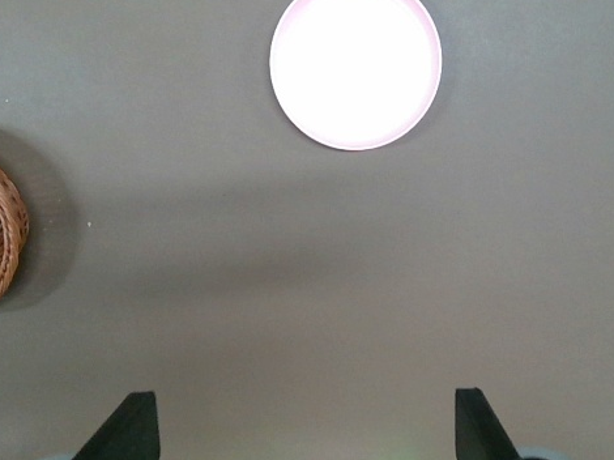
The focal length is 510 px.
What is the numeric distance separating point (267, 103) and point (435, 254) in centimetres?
28.2

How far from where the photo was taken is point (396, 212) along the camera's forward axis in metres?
0.63

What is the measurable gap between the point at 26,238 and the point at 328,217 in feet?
1.30

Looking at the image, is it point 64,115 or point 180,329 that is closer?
point 64,115

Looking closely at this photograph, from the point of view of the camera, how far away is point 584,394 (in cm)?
67.3

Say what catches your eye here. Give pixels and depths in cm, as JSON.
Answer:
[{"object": "pale pink plate", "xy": [354, 60], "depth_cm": 58.0}]

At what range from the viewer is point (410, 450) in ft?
2.36

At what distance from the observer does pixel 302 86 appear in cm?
59.2

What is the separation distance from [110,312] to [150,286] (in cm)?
7.0

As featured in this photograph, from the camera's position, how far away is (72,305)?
2.308 feet

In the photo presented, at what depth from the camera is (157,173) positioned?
645 mm

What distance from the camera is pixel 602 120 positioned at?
0.58 m

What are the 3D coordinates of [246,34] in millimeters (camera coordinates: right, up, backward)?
(-71, 229, -590)

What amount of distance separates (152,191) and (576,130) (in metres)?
0.53

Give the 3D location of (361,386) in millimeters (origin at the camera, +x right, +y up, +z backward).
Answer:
(75, -214, -698)

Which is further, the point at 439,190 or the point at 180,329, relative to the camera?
the point at 180,329

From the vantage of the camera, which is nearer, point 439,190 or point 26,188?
point 439,190

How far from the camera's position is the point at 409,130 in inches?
22.89
